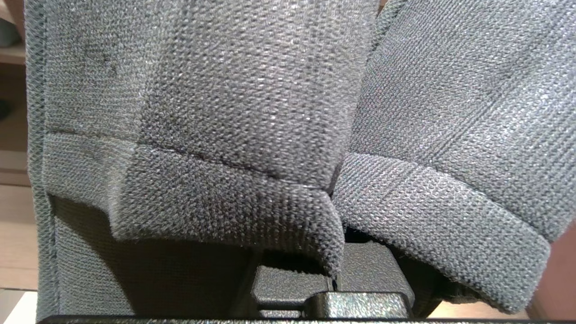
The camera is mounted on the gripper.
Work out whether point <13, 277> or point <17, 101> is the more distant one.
point <17, 101>
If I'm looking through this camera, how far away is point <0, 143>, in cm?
90.2 centimetres
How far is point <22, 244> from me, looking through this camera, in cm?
75.8 centimetres
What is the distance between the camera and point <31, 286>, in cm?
68.1 centimetres
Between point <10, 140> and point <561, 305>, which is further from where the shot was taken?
point <10, 140>
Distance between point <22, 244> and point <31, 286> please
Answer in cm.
14.4 centimetres
